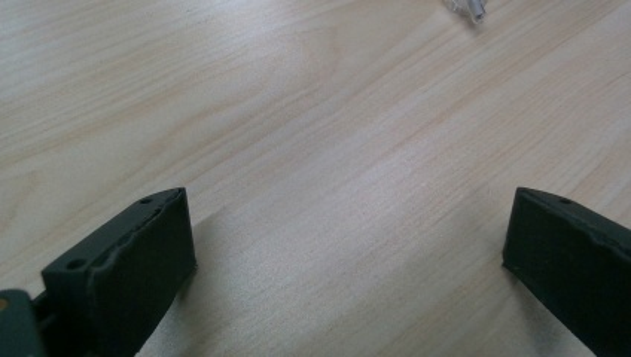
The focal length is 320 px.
point 225,23 camera depth (inches)	5.8
distance between point 101,232 and point 265,213 (inches)	2.0
point 101,232 camera distance (inches)	2.5
point 564,72 camera depth (inches)	5.3
point 476,39 compared to point 387,253, nearer	point 387,253
point 265,213 camera range (inches)	4.2
distance camera to point 112,17 (inches)	5.9
